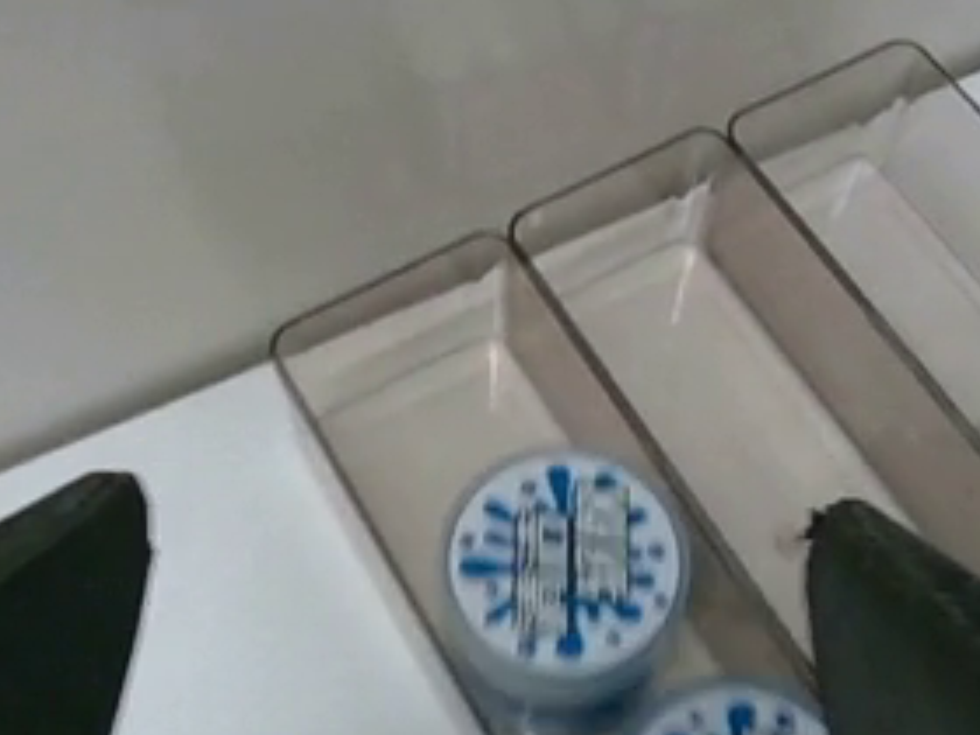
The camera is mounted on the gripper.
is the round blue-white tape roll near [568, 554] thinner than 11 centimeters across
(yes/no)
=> yes
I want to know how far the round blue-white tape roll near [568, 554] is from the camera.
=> approximately 0.349 meters
